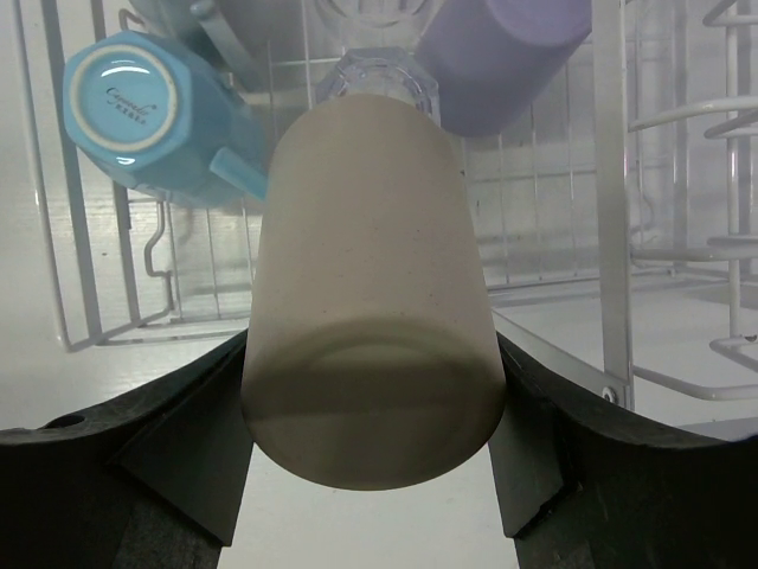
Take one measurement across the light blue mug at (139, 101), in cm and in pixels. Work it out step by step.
Real size ≈ 11.0 cm
Edges: (87, 49), (236, 198)
Size in the image = sqrt((236 - 87)^2 + (198 - 49)^2) = 211 px
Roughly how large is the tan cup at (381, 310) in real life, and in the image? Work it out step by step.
Real size ≈ 11.4 cm
Edges: (361, 489), (406, 105)
Size in the image = sqrt((406 - 361)^2 + (489 - 105)^2) = 387 px
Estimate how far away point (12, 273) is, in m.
0.36
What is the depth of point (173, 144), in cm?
21.3
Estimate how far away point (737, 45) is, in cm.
37.6
